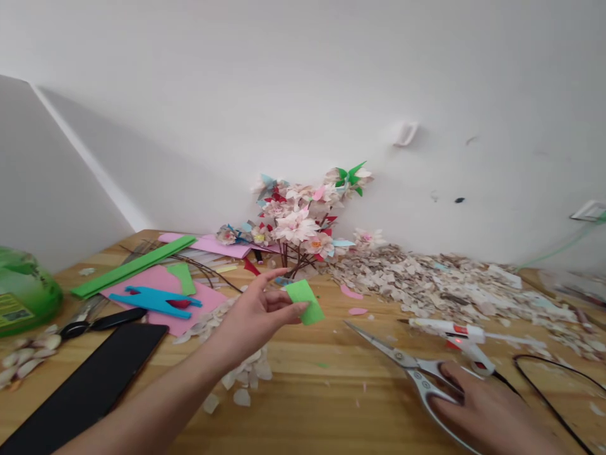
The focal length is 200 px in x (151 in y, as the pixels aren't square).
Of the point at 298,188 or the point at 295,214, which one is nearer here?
the point at 295,214

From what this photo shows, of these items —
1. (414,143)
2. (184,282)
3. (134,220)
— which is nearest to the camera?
(184,282)

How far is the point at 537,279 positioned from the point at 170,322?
3.321ft

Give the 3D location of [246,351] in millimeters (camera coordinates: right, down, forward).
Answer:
(-49, 142, 174)

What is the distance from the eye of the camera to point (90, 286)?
0.38 meters

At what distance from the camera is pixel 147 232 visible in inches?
22.74

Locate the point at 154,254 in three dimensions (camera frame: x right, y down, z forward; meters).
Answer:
(-0.355, 0.086, 0.475)

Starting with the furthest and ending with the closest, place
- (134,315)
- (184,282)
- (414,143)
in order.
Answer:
1. (414,143)
2. (184,282)
3. (134,315)

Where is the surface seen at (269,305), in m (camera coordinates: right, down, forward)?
(-0.039, 0.123, 0.240)

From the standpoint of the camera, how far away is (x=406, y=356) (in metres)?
0.29

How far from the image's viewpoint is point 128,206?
0.55 metres

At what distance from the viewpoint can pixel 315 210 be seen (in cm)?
47.1

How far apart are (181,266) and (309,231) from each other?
31.3 cm

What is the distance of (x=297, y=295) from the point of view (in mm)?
241

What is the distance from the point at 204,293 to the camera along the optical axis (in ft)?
1.30

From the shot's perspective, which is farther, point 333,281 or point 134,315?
point 333,281

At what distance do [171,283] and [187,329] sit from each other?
132mm

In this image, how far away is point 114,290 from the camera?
374 mm

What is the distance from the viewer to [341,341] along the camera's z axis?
349mm

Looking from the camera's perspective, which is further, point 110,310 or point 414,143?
point 414,143

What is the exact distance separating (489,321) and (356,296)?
284 millimetres

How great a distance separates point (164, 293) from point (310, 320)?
296 mm

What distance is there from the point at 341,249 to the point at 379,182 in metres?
0.26
